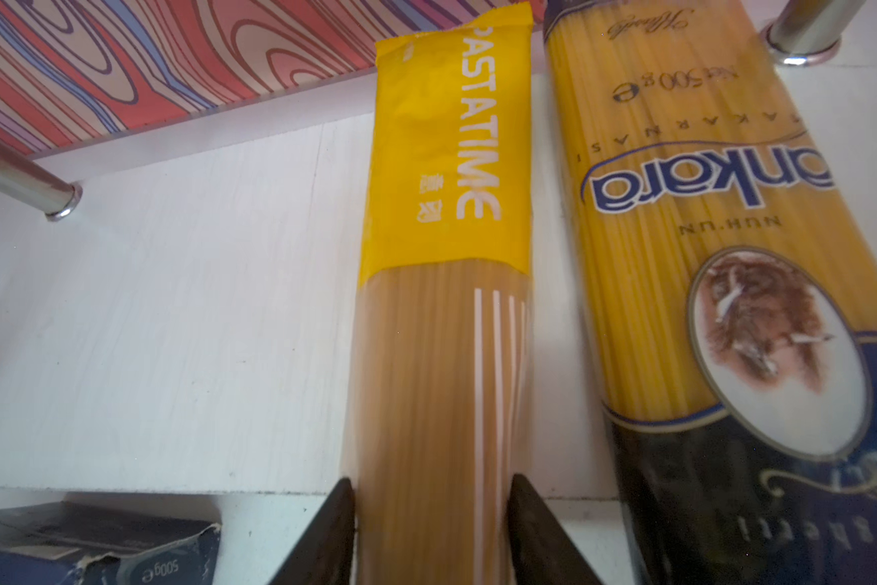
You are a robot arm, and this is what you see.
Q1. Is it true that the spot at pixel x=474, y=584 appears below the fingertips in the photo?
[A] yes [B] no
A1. A

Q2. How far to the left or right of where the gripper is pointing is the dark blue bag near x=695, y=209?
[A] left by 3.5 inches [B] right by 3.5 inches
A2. B

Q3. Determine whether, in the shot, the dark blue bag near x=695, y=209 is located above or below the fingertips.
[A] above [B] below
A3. A

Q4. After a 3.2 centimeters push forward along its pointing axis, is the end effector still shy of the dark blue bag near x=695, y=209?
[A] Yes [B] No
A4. A

